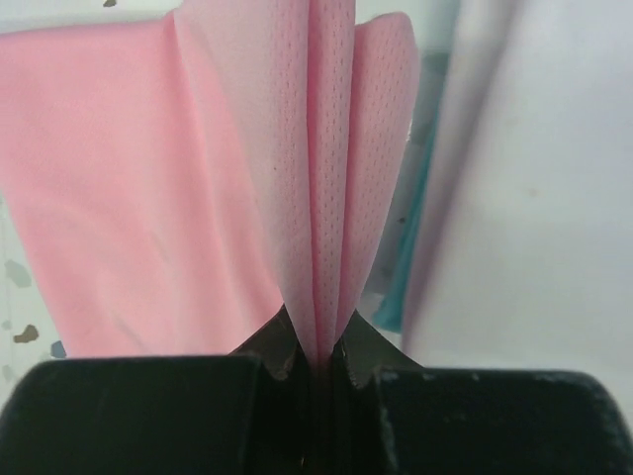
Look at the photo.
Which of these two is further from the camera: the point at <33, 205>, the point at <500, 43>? point at <33, 205>
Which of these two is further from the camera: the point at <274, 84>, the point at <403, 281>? point at <403, 281>
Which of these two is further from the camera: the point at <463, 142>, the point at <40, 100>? point at <40, 100>
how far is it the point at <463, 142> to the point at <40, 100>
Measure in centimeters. 20.1
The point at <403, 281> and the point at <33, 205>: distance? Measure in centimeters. 20.1
